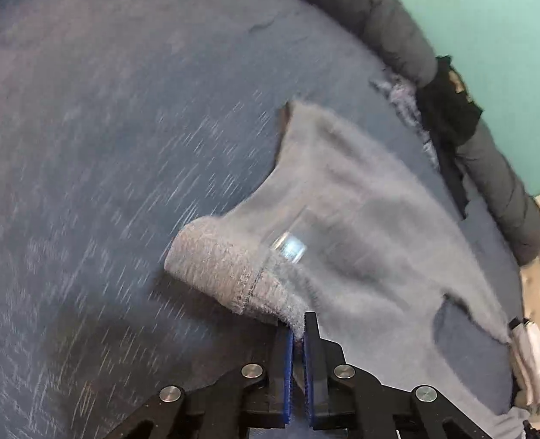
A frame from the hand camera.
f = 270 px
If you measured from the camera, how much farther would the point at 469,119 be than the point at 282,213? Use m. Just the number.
0.493

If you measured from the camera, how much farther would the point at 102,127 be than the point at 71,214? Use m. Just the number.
0.032

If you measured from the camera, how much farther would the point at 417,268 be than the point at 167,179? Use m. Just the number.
0.140

